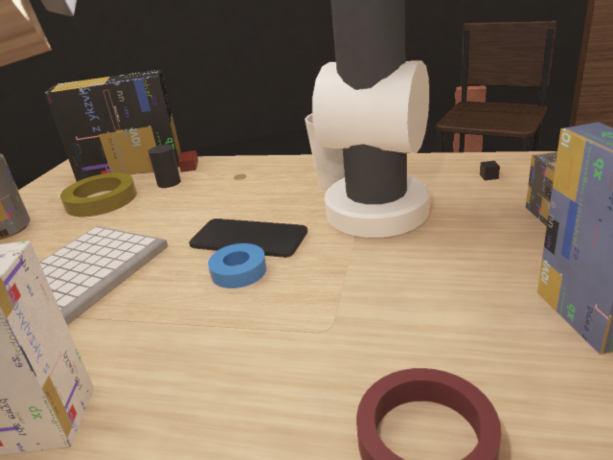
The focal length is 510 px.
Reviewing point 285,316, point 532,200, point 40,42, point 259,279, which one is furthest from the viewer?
point 532,200

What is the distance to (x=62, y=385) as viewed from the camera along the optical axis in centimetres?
41.2

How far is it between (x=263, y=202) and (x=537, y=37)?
7.063 feet

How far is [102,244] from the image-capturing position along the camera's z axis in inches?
26.43

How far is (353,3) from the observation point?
535 millimetres

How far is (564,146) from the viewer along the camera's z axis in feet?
1.422

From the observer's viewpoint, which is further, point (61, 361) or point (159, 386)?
point (159, 386)

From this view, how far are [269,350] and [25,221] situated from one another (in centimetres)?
49.9

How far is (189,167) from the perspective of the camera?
91.2 cm

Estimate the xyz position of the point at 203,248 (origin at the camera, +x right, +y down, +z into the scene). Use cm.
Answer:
(-13.4, 2.4, 66.3)

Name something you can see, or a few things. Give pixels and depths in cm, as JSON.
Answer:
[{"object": "block", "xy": [188, 161], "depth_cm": 90.6}, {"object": "cylinder", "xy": [165, 166], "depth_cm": 83.9}]

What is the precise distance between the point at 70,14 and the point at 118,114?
726 mm

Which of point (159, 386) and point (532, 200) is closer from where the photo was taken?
point (159, 386)

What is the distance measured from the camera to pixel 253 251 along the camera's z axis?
61.2 cm

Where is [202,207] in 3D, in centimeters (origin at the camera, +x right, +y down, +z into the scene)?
(-15.9, -3.4, 77.7)

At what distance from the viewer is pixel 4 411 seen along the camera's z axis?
390 mm

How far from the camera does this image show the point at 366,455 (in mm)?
360

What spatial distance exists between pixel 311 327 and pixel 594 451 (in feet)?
0.839
